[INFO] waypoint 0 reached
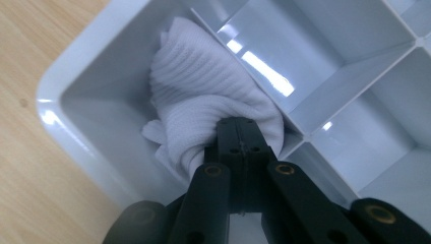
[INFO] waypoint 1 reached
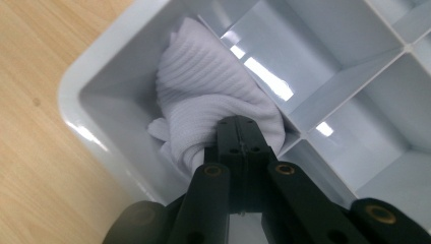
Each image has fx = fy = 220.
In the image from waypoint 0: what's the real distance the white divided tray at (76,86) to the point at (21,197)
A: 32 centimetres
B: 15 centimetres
B
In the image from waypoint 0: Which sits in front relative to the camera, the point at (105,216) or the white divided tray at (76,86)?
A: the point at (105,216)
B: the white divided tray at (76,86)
B
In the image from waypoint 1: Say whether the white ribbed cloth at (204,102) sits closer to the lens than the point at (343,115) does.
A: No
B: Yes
B
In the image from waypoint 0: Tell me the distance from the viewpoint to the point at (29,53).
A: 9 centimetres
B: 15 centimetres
B
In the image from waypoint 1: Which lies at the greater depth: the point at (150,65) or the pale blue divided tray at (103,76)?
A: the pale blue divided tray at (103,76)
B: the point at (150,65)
B
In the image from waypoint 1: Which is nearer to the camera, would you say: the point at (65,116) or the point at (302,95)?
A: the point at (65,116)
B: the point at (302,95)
A
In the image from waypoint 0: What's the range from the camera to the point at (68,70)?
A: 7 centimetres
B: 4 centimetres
A
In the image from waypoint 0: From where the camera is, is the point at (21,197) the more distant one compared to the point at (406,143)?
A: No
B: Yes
B
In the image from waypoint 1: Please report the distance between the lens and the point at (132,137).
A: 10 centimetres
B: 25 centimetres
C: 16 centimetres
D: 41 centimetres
A
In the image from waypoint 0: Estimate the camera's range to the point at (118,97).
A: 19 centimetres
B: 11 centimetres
B
